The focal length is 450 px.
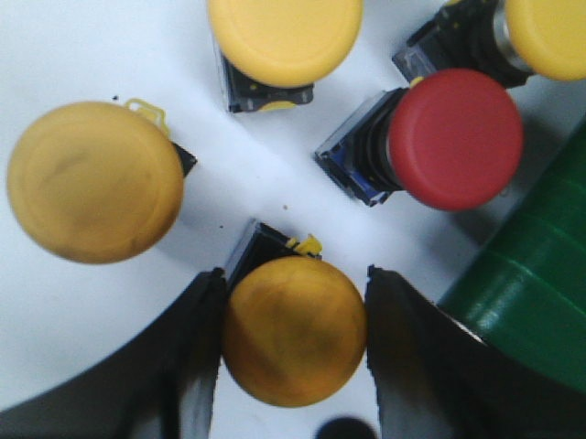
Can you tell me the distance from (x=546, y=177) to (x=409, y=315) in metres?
0.08

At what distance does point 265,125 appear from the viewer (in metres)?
0.19

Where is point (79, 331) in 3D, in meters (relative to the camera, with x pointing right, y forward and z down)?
(-0.084, 0.177, 0.052)

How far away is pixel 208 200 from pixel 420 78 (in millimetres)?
100

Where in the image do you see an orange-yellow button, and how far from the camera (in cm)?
(293, 330), 11.4 cm

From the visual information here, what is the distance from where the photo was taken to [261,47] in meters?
0.11

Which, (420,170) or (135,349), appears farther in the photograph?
(420,170)

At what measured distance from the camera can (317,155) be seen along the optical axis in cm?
19.0

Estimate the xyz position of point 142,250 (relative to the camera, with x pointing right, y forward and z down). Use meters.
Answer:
(-0.036, 0.108, 0.012)

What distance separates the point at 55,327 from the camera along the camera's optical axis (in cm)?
17.5

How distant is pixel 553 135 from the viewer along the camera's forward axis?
211 millimetres

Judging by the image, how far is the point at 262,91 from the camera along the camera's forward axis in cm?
14.5

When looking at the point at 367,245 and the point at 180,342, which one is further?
the point at 367,245

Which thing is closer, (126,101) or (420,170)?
(420,170)

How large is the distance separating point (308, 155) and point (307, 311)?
9.0 centimetres

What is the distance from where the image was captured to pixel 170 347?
0.08 meters

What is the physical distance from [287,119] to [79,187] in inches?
4.00

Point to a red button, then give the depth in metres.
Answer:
[455,137], 0.119 metres

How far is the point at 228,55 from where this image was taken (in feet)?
0.36
